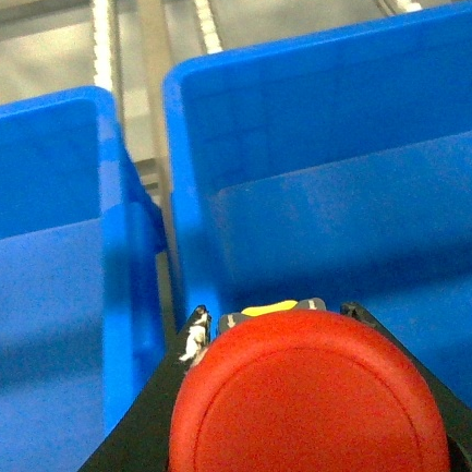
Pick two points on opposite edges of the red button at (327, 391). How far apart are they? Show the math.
Actual size ≈ 3.6 cm
Endpoints: (180, 391), (430, 391)
Size in pixels = 430 - 180 = 250 px
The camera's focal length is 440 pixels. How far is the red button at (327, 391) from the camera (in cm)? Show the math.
Depth = focal length · actual size / size in pixels = 440 · 3.6 / 250 = 6.3 cm
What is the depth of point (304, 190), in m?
0.46
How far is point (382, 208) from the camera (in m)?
0.44
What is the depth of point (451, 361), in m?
0.36
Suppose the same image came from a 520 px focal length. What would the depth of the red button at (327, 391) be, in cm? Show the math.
Depth = focal length · actual size / size in pixels = 520 · 3.6 / 250 = 7.5 cm
